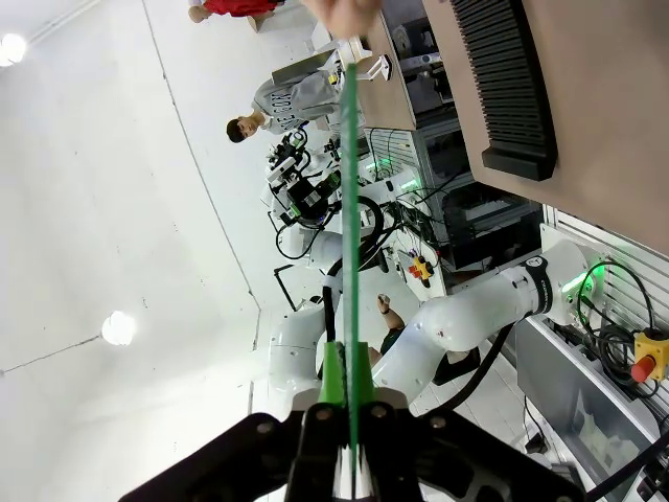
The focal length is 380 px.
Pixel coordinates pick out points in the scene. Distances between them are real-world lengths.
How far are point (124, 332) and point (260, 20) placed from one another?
3.97m

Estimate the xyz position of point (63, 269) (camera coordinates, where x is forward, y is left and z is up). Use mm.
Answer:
(4600, 4075, -155)

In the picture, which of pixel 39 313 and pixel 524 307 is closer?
pixel 524 307

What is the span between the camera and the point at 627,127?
1.112 ft

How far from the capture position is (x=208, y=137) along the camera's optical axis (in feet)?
14.96

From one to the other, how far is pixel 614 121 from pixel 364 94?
2.01 metres

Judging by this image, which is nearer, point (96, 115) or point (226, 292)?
point (96, 115)

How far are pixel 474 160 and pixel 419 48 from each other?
1276 millimetres

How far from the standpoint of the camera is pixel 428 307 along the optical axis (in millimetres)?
741

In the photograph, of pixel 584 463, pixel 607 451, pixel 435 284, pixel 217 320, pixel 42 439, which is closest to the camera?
pixel 607 451

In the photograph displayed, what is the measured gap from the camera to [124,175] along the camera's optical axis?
14.563ft

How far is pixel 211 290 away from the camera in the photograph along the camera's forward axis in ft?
17.37

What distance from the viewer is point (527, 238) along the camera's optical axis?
2236 mm

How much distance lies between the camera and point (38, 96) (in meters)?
3.72

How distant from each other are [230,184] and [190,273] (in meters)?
1.40

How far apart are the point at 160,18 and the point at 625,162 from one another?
5285mm

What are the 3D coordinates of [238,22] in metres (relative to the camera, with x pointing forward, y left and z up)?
(4.057, 1.242, 3.028)

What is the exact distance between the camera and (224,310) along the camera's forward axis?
5448 millimetres

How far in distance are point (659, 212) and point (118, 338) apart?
12.426 feet

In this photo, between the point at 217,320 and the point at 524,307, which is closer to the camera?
the point at 524,307

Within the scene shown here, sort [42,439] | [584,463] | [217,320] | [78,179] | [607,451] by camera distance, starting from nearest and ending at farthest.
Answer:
[607,451]
[584,463]
[42,439]
[78,179]
[217,320]

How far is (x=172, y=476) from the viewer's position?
0.268 feet

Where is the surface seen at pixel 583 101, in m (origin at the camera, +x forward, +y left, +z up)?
(0.400, -0.335, 0.212)
